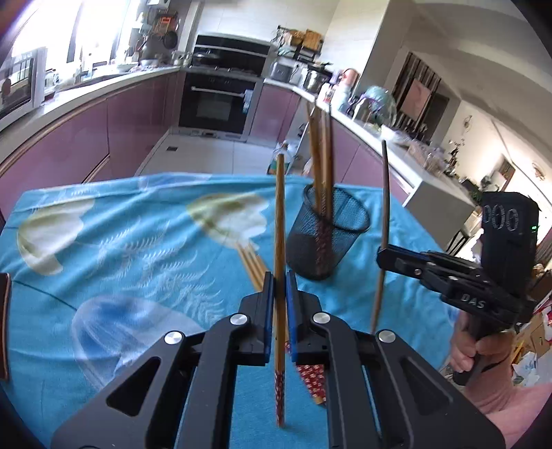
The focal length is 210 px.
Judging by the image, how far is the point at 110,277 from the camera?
0.177 metres

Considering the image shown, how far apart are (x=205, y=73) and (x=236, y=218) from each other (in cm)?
216.0

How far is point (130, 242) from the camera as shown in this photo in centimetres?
21.7

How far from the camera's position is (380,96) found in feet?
4.181

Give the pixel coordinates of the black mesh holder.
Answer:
(326, 238)

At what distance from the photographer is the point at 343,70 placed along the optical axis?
4.765ft

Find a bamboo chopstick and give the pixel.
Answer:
(279, 221)

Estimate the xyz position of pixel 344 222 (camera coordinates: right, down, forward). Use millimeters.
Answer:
(92, -1, 284)

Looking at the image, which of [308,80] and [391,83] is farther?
[391,83]

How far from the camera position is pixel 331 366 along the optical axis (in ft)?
0.184

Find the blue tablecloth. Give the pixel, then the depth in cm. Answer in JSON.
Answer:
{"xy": [121, 249], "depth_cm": 20.5}

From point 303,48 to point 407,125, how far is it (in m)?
2.294

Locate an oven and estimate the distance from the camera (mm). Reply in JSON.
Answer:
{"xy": [221, 100], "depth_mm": 1932}

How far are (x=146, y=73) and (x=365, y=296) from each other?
1.634 m

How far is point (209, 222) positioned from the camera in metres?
0.289

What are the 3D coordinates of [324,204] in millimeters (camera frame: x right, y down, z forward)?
(58, -23, 258)

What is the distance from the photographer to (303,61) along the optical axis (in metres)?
2.150

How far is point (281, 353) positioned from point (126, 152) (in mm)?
1442

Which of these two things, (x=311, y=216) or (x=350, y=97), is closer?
(x=311, y=216)

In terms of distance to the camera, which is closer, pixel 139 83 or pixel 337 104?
pixel 139 83

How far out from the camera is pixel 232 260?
0.844 feet
